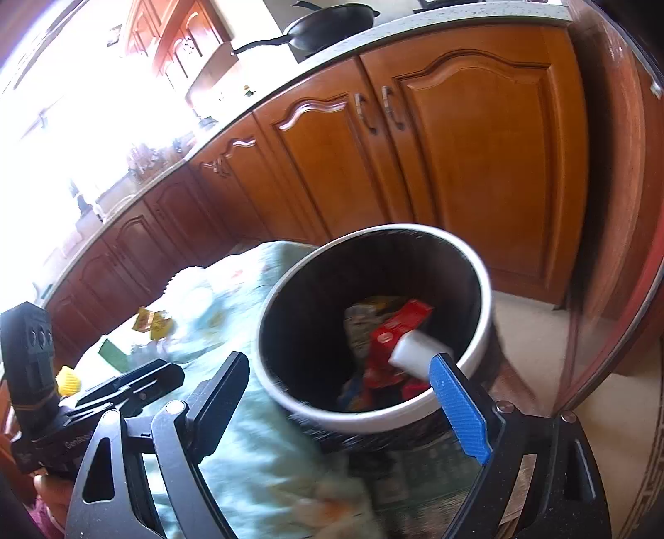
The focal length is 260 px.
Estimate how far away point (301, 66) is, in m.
0.458
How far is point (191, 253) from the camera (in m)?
1.445
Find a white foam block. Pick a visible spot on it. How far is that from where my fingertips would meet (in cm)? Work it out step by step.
Where the fingertips would meet: pixel (339, 355), depth: about 12.9 cm
White foam block: pixel (415, 353), depth: about 20.8 cm
Ahead = object depth - fingertip depth = 20.8 - 12.9 = 7.9 cm
Right of the fingertips: about 6.6 cm
Down from the fingertips: about 2.2 cm
Total distance = sqrt(ahead^2 + right^2 + down^2) = sqrt(7.9^2 + 6.6^2 + 2.2^2) = 10.5 cm
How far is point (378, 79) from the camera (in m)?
0.420
